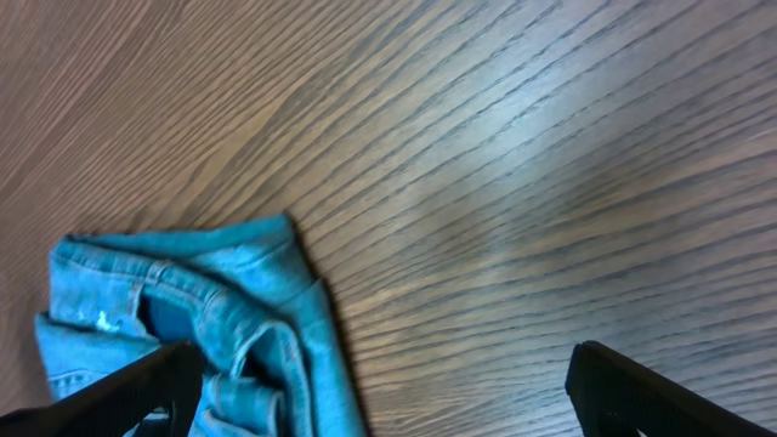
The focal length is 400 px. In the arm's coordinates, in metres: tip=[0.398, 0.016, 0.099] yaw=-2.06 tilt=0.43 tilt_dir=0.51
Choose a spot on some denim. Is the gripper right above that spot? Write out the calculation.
Denim: at (216, 287)
Spot straight below the gripper: (466, 247)
Offset right in the picture: about -0.146 m
Offset up in the picture: about -0.036 m
Picture right, in the arm's axes = (cos(yaw), sin(yaw)) = (cos(-2.06), sin(-2.06)) = (-0.470, -0.883)
Picture up, in the arm's axes = (-sin(yaw), cos(yaw)) = (0.883, -0.470)
Move = offset right * picture right + offset up * picture up = -0.146 * (-0.470, -0.883) + (-0.036) * (0.883, -0.470) = (0.037, 0.146) m
Target = tip + move = (0.398, 0.016) + (0.037, 0.146) = (0.435, 0.162) m
Distance to move = sqrt(0.037^2 + 0.146^2) = 0.151 m
Lined up (within 0.02 m)? 0.151 >= 0.02, so no
